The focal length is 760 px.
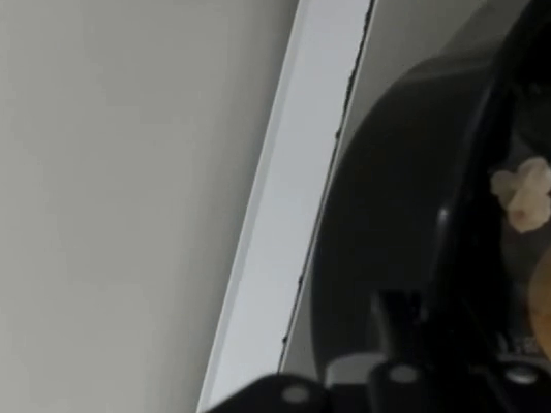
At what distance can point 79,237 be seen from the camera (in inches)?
11.04

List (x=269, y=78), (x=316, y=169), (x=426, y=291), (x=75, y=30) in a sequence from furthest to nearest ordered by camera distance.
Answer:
(x=269, y=78) → (x=316, y=169) → (x=75, y=30) → (x=426, y=291)

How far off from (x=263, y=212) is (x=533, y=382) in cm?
18.6

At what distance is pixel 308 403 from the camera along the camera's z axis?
0.115 meters

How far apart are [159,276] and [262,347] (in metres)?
0.051

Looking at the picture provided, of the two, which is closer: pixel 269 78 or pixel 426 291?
pixel 426 291

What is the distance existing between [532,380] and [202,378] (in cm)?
22.1

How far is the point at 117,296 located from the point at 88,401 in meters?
0.043

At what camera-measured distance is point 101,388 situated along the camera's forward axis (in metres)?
0.297

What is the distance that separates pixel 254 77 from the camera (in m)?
0.317

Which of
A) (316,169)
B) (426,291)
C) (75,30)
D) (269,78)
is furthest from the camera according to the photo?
(269,78)

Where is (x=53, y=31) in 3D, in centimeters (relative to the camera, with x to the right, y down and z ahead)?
(-7.5, -5.9, 26.2)

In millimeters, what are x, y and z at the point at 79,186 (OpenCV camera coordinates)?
(-71, -7, 277)

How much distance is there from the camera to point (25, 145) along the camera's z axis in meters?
0.262

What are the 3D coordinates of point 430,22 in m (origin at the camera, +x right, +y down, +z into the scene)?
(0.061, -0.073, 0.306)

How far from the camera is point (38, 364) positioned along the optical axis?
0.279 m

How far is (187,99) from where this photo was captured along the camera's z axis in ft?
0.983

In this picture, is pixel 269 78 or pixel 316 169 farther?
pixel 269 78

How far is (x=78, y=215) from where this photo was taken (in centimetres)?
27.9

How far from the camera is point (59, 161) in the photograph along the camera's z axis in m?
0.271

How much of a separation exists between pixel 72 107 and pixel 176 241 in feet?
0.224

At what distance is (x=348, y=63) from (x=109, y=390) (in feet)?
0.519

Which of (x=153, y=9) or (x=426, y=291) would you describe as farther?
(x=153, y=9)
